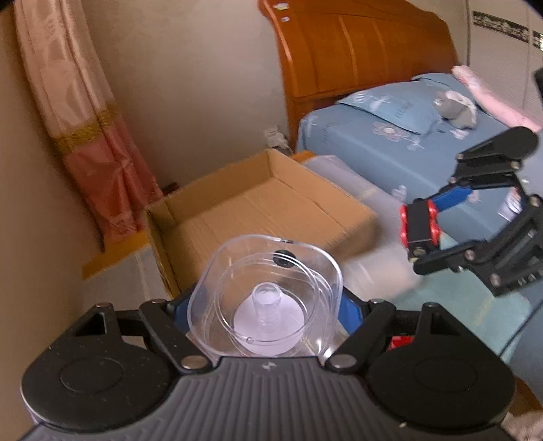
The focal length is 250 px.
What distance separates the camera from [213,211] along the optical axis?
439 mm

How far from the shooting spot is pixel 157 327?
0.246ft

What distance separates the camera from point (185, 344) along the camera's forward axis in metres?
0.068

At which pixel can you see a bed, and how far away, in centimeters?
(407, 142), 76.5 centimeters

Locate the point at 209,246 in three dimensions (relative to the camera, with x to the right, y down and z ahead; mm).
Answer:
(-90, 29, 379)

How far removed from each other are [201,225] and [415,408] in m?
0.407

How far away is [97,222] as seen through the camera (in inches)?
28.47

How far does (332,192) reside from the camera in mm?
346

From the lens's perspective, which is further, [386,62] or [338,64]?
[386,62]

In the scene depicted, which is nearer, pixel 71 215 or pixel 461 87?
pixel 71 215

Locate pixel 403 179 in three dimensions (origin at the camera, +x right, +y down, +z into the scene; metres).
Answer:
(0.408, -0.147, 0.683)

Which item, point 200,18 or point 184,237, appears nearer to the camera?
point 184,237

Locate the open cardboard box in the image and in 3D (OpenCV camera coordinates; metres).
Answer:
(258, 207), at (-0.018, -0.034, 0.429)

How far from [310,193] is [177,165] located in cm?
85.7

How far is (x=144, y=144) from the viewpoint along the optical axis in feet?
3.071

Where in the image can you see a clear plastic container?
(268, 299)

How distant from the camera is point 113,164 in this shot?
0.636 metres

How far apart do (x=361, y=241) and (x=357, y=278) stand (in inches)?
1.97

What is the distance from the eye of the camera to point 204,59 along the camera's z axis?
2.830 feet

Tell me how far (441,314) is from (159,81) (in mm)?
1097

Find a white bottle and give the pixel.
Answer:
(373,268)
